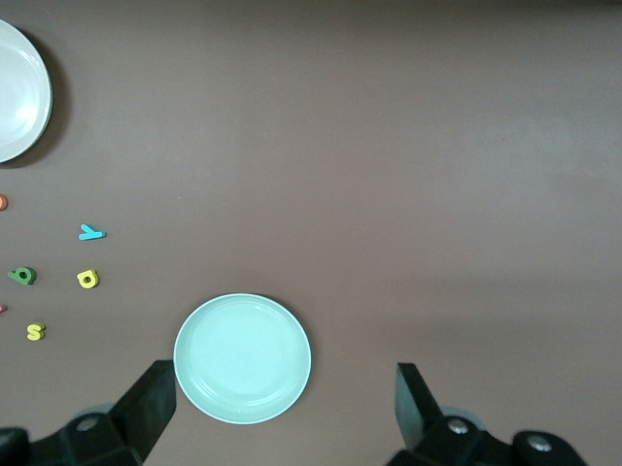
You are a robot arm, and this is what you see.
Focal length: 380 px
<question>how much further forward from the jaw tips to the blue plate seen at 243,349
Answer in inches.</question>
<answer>Something like 14.9 inches.</answer>
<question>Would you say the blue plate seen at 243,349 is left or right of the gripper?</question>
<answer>Easy: left.</answer>
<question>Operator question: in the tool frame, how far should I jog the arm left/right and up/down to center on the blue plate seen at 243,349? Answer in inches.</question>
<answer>It's 3.5 inches to the left and 6.2 inches down.</answer>
